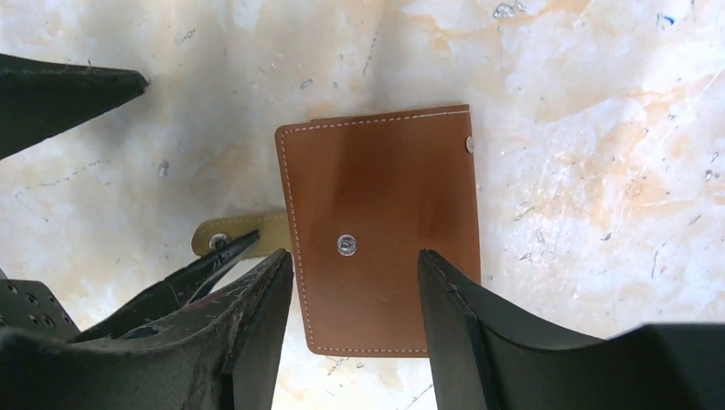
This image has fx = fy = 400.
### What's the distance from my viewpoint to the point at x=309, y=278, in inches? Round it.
7 inches

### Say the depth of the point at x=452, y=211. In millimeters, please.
163 millimeters

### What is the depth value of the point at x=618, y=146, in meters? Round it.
0.15 meters

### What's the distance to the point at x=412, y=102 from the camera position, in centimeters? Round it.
17 centimeters

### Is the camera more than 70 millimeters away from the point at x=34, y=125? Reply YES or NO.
YES

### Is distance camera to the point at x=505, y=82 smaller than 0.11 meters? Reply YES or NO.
NO

